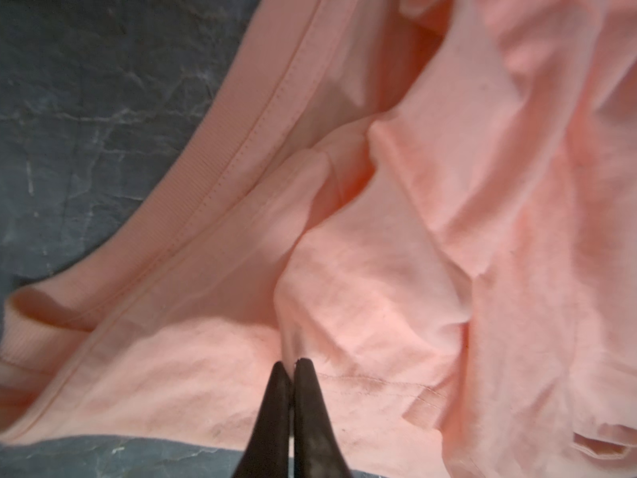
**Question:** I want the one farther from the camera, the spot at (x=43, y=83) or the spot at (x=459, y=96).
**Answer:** The spot at (x=459, y=96).

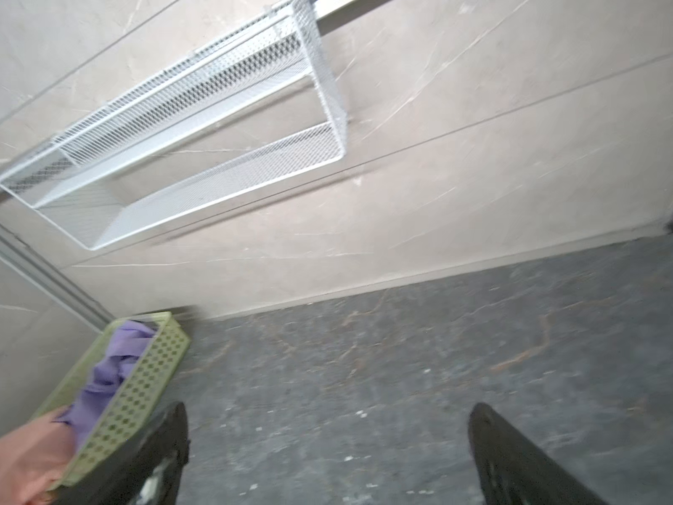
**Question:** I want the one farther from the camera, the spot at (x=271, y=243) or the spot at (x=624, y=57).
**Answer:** The spot at (x=271, y=243).

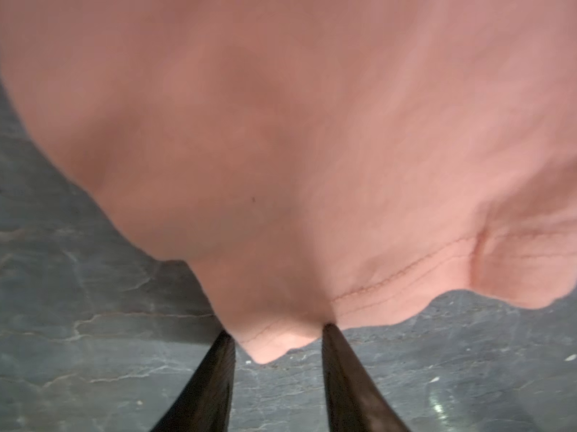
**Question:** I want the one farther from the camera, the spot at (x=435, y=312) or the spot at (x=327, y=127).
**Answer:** The spot at (x=435, y=312).

